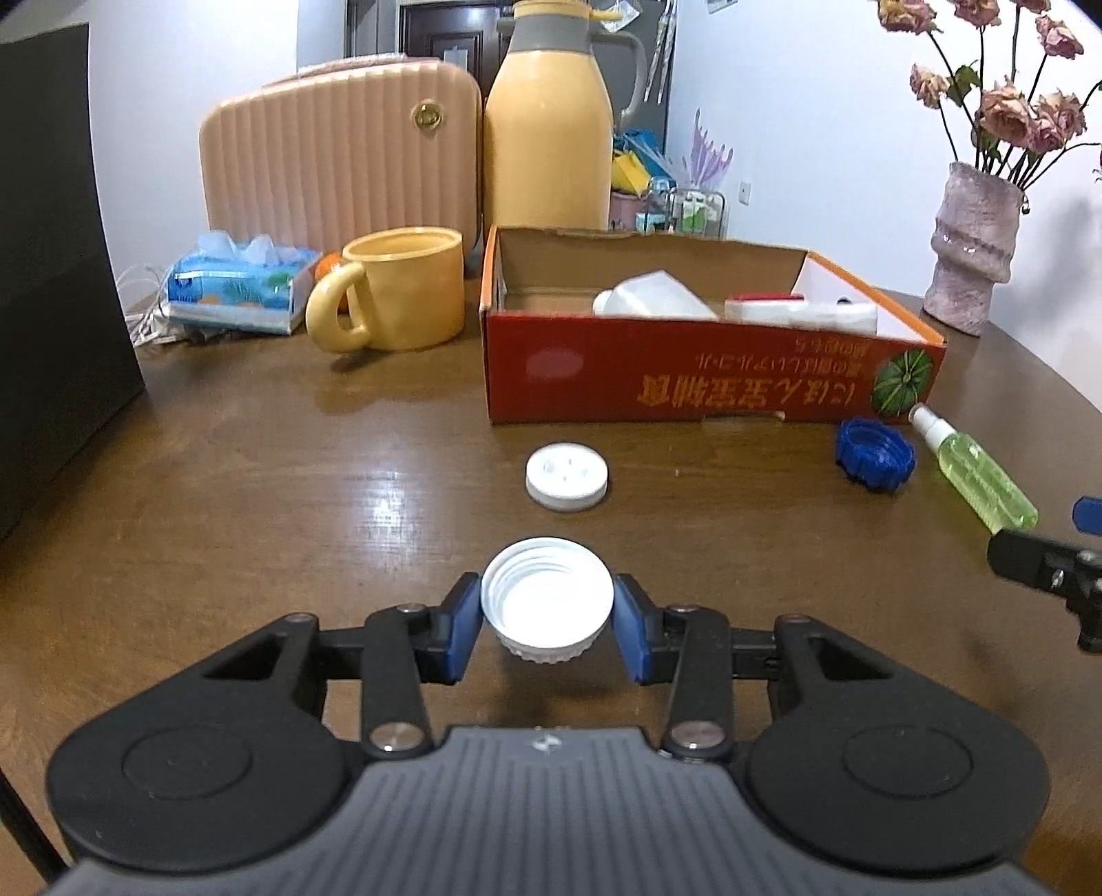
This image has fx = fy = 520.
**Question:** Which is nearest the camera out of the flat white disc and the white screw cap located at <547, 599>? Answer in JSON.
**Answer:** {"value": "white screw cap"}

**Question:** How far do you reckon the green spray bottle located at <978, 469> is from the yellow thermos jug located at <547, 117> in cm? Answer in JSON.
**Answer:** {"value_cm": 47.0}

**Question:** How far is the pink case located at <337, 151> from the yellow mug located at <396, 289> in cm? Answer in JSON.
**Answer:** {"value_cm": 21.4}

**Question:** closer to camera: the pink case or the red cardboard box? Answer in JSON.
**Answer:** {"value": "red cardboard box"}

